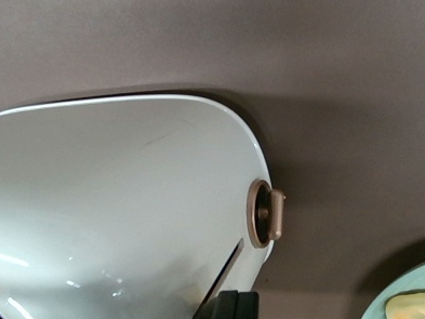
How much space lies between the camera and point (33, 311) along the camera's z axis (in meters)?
0.145

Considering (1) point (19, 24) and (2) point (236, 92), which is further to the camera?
(1) point (19, 24)

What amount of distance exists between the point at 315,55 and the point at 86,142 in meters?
0.132

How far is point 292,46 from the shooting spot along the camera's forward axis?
0.238 m

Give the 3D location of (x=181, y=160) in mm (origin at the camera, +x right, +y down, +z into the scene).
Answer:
(-14, 1, 196)

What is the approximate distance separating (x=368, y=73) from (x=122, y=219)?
0.157m

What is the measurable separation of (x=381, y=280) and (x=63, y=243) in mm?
219

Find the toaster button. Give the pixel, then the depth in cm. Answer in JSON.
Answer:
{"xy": [200, 312], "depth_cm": 16.5}

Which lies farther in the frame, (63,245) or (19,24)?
(19,24)

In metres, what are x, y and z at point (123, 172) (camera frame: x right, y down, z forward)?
(-0.035, 0.005, 0.174)

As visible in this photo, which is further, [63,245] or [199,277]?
[199,277]

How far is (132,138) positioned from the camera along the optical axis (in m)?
0.201

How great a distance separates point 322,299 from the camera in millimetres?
299

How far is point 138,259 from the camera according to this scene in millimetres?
148

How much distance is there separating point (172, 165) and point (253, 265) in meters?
0.078

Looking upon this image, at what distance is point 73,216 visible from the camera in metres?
0.148

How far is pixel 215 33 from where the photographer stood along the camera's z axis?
0.828 feet

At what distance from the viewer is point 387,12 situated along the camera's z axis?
0.212 m
